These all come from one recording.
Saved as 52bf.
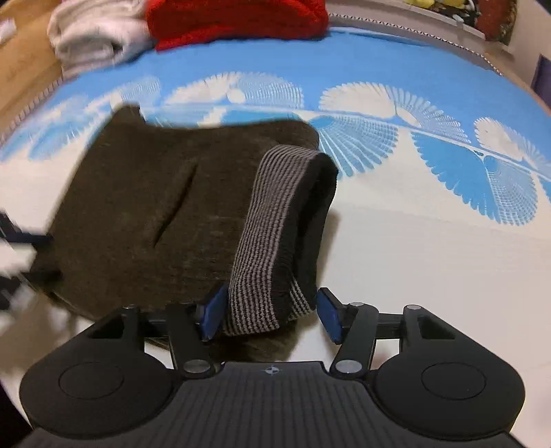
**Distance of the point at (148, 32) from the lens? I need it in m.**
0.625 metres

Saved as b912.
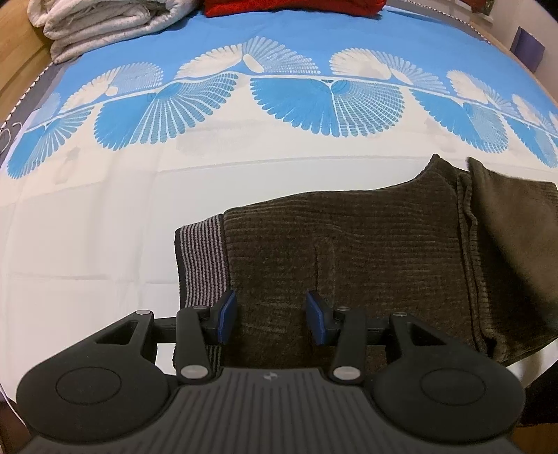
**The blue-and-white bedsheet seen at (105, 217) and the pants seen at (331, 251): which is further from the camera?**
The blue-and-white bedsheet

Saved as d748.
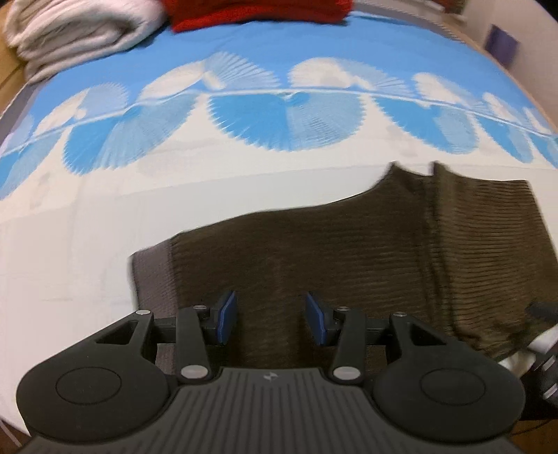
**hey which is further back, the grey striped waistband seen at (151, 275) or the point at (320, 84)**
The point at (320, 84)

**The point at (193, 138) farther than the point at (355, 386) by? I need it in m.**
0.293 metres

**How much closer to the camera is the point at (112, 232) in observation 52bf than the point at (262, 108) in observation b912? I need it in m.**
0.146 metres

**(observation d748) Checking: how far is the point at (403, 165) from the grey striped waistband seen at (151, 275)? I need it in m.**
0.359 metres

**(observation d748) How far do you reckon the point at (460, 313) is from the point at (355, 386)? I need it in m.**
0.242 metres

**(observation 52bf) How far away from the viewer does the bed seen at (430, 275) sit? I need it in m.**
0.221 metres

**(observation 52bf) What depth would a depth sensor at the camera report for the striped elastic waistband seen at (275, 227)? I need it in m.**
0.139 metres

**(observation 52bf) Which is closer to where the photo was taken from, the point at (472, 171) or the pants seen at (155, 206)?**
The pants seen at (155, 206)

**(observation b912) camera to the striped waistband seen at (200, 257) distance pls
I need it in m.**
0.206 metres

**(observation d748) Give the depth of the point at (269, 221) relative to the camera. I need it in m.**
0.250 metres

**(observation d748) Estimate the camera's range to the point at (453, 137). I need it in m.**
0.393 metres

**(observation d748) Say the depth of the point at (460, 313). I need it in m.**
0.214 metres

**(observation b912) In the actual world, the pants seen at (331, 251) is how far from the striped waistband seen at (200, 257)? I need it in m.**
0.111 metres

